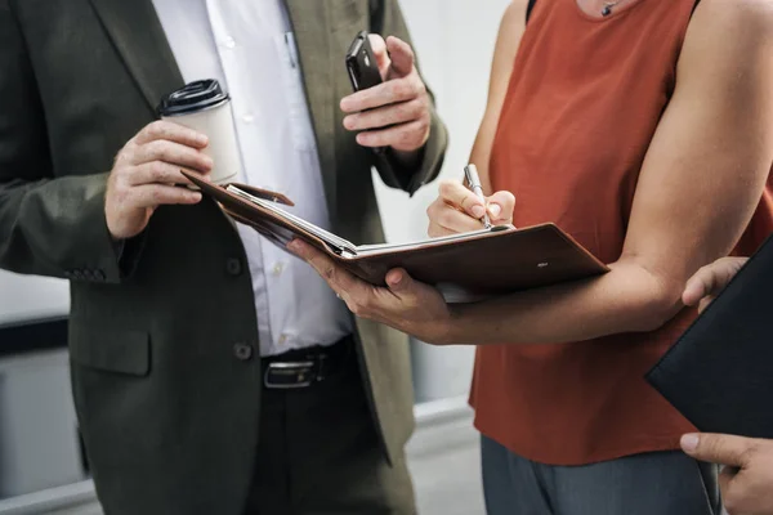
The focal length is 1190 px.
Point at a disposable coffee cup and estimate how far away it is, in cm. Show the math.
Position in the image: (206, 121)
Edges: (186, 85), (236, 174)
Span in the image = √((236 - 186)² + (174 - 85)²) = 102 px
Real span ≈ 10.5 cm
Depth = focal length · real span / span in the image = 1190 · 10.5 / 102 = 122.5 cm
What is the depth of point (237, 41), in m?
1.40
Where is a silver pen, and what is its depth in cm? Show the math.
Position in the image: (477, 189)
Edges: (469, 164), (490, 228)
Span in the image = √((490 - 469)² + (228 - 164)²) = 67 px
Real span ≈ 7.1 cm
Depth = focal length · real span / span in the image = 1190 · 7.1 / 67 = 126.1 cm
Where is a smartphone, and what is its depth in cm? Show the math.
Position in the image: (363, 67)
Edges: (358, 34), (379, 153)
Span in the image = √((379 - 358)² + (153 - 34)²) = 121 px
Real span ≈ 13.5 cm
Depth = focal length · real span / span in the image = 1190 · 13.5 / 121 = 132.8 cm
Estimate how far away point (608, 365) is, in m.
1.24
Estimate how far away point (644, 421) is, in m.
1.23
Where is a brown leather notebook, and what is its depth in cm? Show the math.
Position in the image: (430, 254)
Edges: (183, 173), (601, 273)
Span in the image = √((601 - 183)² + (273 - 173)²) = 430 px
Real span ≈ 39.4 cm
Depth = focal length · real span / span in the image = 1190 · 39.4 / 430 = 109.0 cm
